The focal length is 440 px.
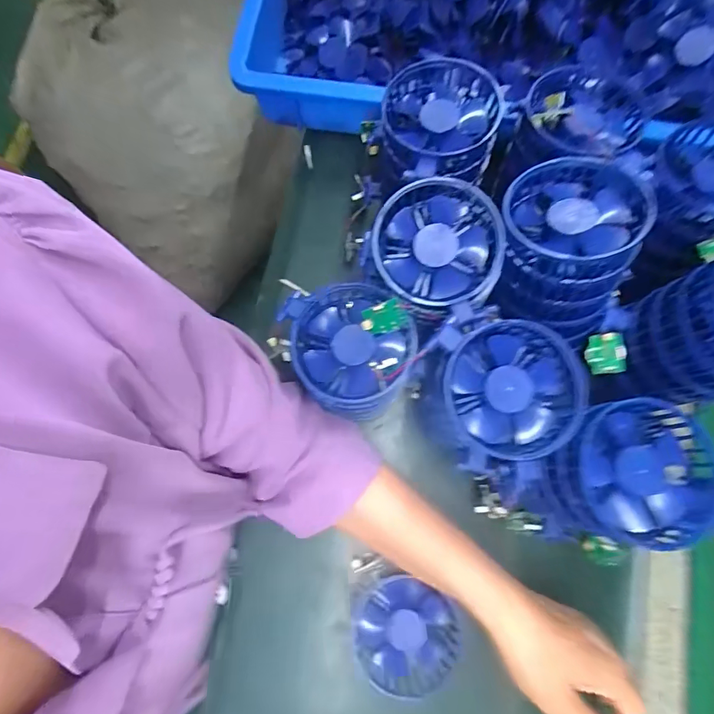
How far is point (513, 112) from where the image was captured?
37.8 centimetres

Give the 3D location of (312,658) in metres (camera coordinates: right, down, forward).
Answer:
(-0.040, 0.269, 0.398)

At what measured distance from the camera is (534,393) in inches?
12.05

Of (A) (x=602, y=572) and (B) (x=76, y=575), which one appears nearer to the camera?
(B) (x=76, y=575)

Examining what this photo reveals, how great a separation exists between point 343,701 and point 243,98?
2.780 feet

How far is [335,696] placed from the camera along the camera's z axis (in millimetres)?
384

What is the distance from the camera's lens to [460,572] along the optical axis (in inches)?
13.04

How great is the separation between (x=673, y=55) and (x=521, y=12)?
143 millimetres

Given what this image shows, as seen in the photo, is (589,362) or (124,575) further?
(589,362)

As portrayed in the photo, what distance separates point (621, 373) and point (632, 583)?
19.6cm

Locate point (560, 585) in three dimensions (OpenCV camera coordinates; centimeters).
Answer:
(18.1, 20.3, 39.9)

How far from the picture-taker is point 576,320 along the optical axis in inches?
13.17

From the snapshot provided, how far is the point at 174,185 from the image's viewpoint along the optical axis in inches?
40.66

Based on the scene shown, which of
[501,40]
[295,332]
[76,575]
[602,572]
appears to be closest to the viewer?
[76,575]

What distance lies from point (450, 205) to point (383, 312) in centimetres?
9.2

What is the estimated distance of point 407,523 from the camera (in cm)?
33.7

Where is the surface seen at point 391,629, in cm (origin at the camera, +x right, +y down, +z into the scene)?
(2.9, 23.0, 37.7)

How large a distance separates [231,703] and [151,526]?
265 mm

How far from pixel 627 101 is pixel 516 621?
46.2 cm

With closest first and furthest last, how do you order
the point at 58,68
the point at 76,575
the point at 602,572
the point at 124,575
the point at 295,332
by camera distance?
the point at 76,575 < the point at 124,575 < the point at 295,332 < the point at 602,572 < the point at 58,68

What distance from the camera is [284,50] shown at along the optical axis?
471mm

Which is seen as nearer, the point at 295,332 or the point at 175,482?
the point at 175,482

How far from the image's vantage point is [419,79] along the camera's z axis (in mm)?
354
